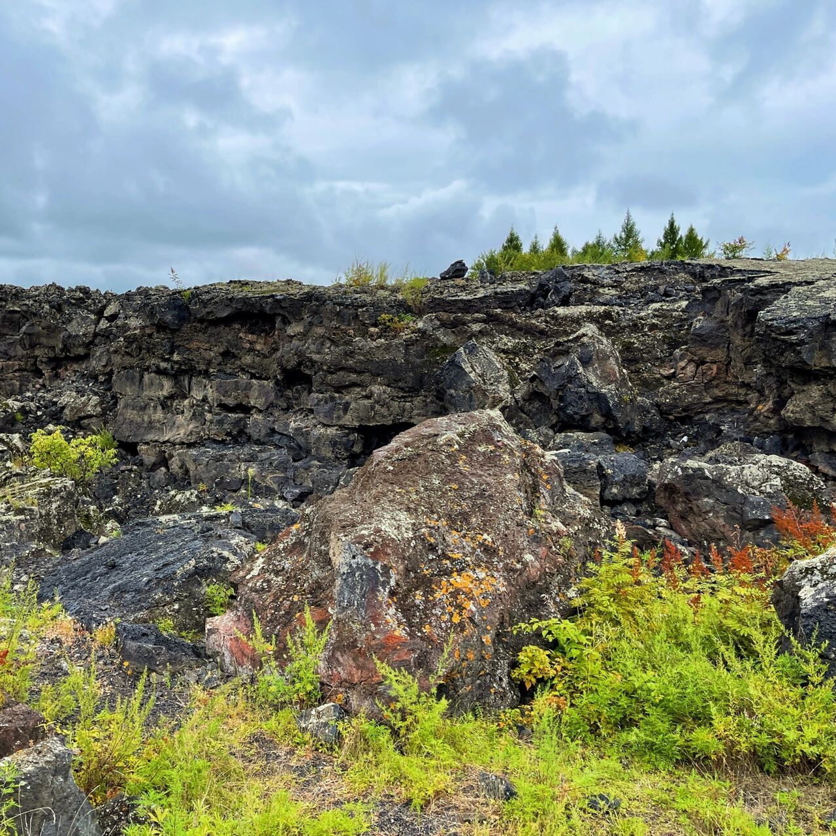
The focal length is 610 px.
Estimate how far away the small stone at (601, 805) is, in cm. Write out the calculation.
Edge pixels: (586, 802), (621, 805)
True span ~ 20.0 cm
Span in pixels = sqrt((621 - 586)**2 + (805 - 802)**2) = 35 px
Depth = focal length * true span / span in pixels = 610 * 20.0 / 35 = 348.6 cm
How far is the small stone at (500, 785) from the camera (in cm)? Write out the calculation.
Edge pixels: (479, 783), (516, 790)
True span ~ 22.7 cm
Span in pixels = sqrt((516 - 479)**2 + (790 - 783)**2) = 38 px
Depth = focal length * true span / span in pixels = 610 * 22.7 / 38 = 364.4 cm
